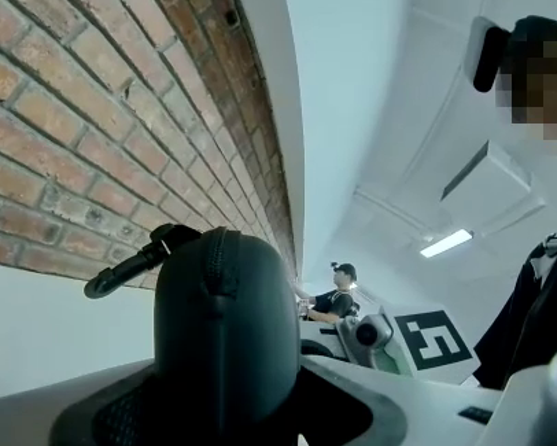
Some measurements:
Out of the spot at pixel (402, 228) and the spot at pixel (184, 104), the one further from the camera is the spot at pixel (402, 228).
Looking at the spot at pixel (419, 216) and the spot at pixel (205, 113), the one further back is the spot at pixel (419, 216).
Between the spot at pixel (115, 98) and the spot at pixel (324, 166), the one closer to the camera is the spot at pixel (115, 98).
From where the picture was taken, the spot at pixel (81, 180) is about 10.4 inches away.
